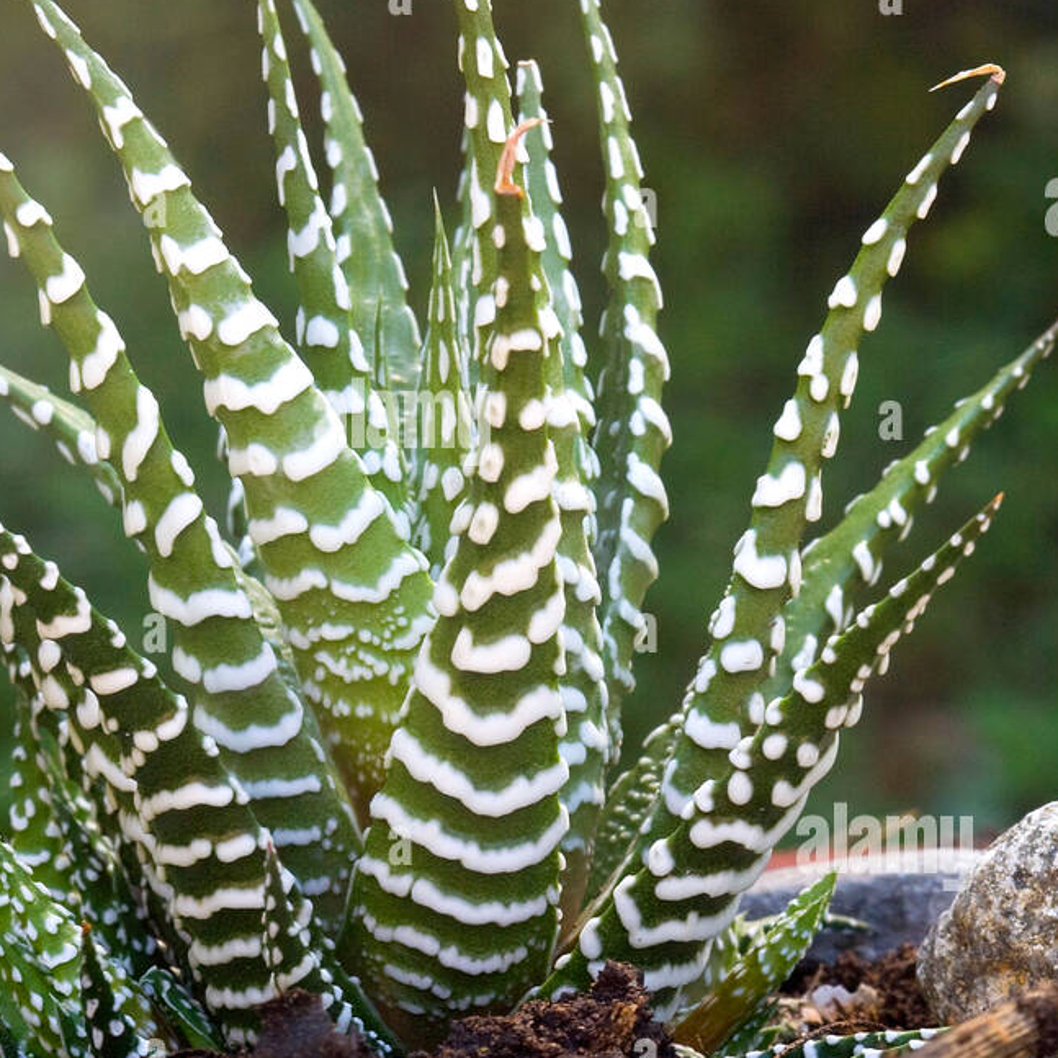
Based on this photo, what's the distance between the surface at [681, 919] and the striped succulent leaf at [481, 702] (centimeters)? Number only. 3.3
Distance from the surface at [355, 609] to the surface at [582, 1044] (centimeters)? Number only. 4.8
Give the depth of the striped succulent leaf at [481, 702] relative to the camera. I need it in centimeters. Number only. 28.7
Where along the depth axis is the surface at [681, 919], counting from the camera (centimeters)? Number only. 30.4
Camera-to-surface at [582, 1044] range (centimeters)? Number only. 29.0
